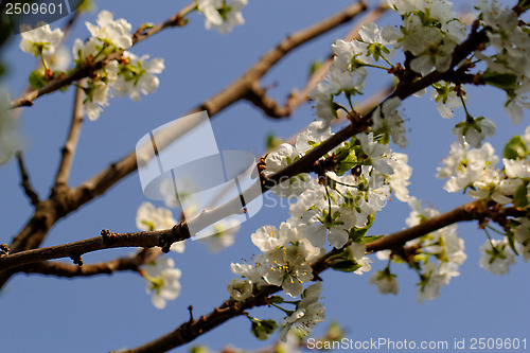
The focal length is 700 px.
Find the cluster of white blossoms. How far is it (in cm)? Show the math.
Pixel: (321, 216)
Edge pixels: (243, 299), (378, 138)
Apparent size = √((378 − 243)² + (299 − 138)²) = 210 px
Actual size ≈ 9.1 cm
Depth = focal length × actual size / apparent size = 700 × 9.1 / 210 = 30.3 cm
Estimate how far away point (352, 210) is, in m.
0.292
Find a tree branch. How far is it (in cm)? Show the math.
Pixel: (317, 268)
Edge pixels: (126, 351), (520, 211)
Apparent size = √((520 − 126)² + (351 − 211)²) = 418 px
Actual size ≈ 19.3 cm
Depth = focal length × actual size / apparent size = 700 × 19.3 / 418 = 32.3 cm
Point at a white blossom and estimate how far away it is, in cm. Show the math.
Pixel: (305, 313)
Edge pixels: (284, 340), (320, 282)
Apparent size = √((320 − 284)² + (340 − 282)²) = 68 px
Actual size ≈ 3.0 cm
Depth = focal length × actual size / apparent size = 700 × 3.0 / 68 = 30.9 cm
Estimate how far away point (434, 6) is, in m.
0.264
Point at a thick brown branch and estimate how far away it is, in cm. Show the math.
Pixel: (93, 267)
Edge pixels: (21, 271), (157, 256)
Apparent size = √((157 − 21)² + (271 − 256)²) = 137 px
Actual size ≈ 7.5 cm
Depth = focal length × actual size / apparent size = 700 × 7.5 / 137 = 38.3 cm
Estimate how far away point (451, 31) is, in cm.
26.0
